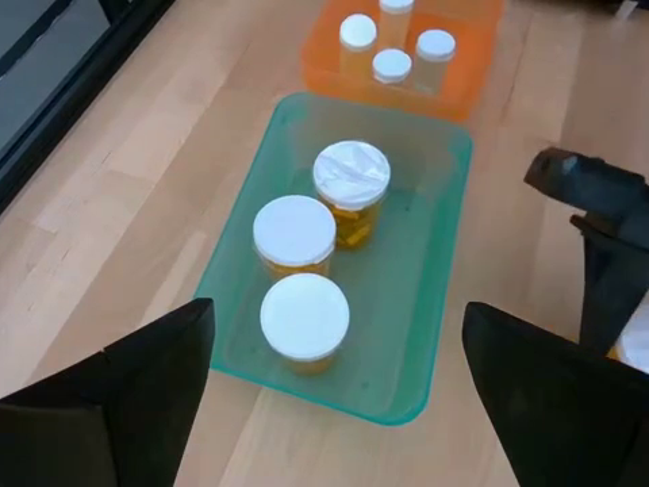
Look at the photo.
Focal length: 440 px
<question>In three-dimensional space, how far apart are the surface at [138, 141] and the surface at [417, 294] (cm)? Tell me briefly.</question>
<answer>Just about 25.4 centimetres.</answer>
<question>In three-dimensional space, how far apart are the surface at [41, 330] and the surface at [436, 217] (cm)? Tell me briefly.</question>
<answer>Just about 28.6 centimetres.</answer>
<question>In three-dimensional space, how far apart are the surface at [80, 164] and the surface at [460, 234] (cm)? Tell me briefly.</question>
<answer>Just about 30.2 centimetres.</answer>
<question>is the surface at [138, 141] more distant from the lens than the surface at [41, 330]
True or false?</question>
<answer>true</answer>
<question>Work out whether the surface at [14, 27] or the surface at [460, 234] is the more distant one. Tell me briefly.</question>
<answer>The surface at [14, 27], I'd say.</answer>
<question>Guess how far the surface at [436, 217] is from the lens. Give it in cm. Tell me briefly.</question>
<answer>Looks like 32.4 centimetres.</answer>
